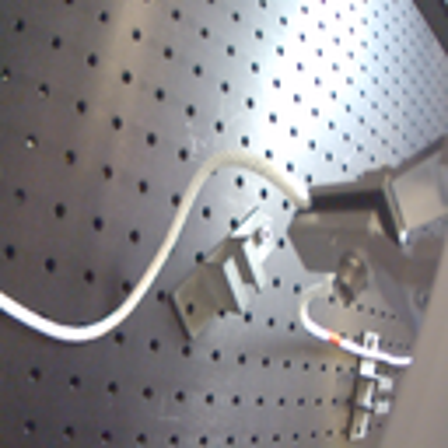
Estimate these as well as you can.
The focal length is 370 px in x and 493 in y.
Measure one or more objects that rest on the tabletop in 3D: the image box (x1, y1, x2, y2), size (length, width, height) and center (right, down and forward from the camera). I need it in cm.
- silver metal bracket: [175, 210, 276, 340]; [9.3, 3.1, 3.0]; [0.9, 2.3, 25.6] cm

